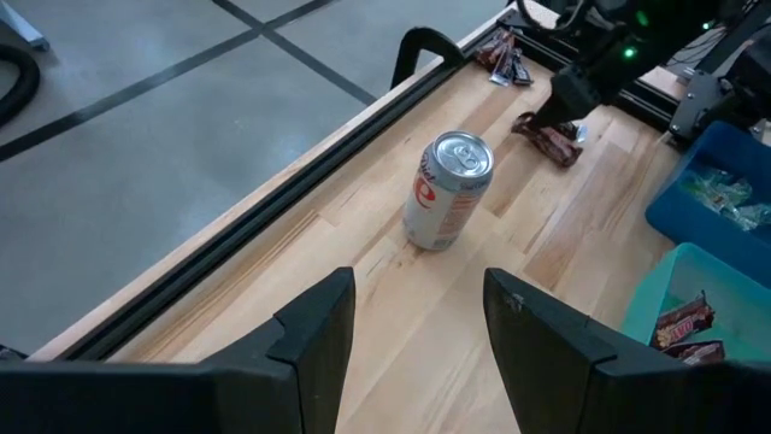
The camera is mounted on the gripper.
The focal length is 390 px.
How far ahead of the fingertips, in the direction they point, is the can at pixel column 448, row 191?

Approx. 229 millimeters.

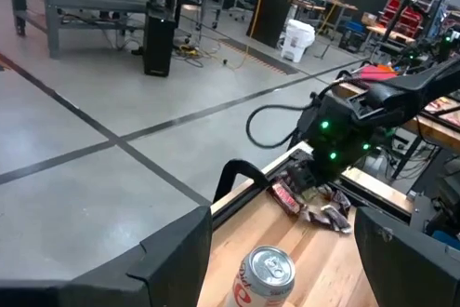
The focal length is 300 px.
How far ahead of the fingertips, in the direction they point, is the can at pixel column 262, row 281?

Approx. 164 millimeters.

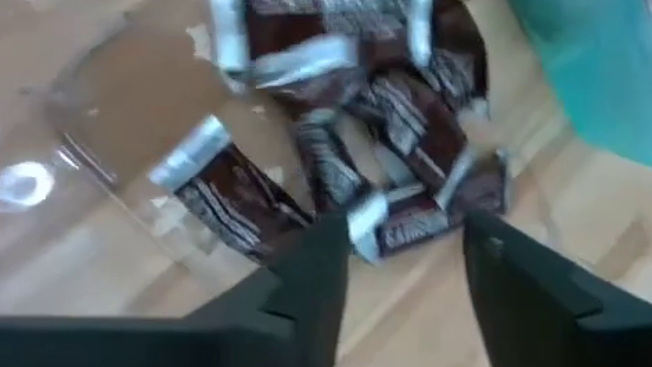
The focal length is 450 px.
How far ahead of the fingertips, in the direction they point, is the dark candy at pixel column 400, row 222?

Approx. 73 millimeters.

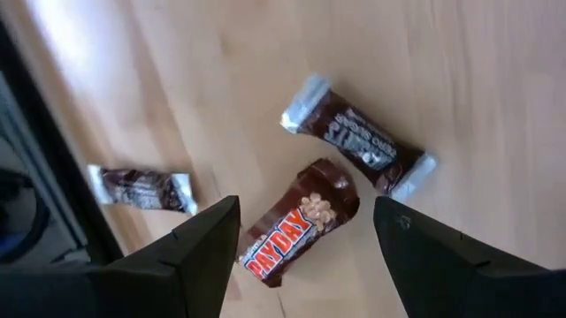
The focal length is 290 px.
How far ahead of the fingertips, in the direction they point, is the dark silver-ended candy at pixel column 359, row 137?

Approx. 39 millimeters.

